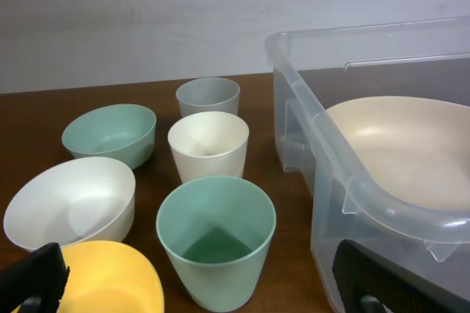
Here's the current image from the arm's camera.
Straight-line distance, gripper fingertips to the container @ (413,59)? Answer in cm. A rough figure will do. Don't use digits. thirty-six centimetres
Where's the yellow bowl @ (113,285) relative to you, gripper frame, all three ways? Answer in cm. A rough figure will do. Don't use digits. left seven centimetres, then down thirteen centimetres, then forward nine centimetres
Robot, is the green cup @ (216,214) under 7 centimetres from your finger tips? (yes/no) no
